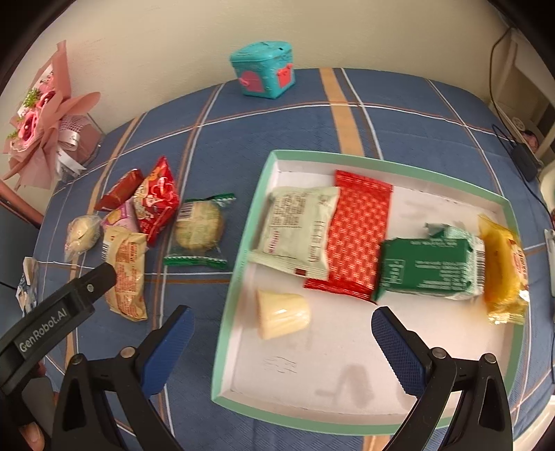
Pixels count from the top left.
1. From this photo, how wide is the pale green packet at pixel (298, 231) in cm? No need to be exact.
5 cm
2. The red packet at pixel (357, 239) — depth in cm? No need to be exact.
17 cm
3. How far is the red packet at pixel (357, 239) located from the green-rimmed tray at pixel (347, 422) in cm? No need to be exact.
16 cm
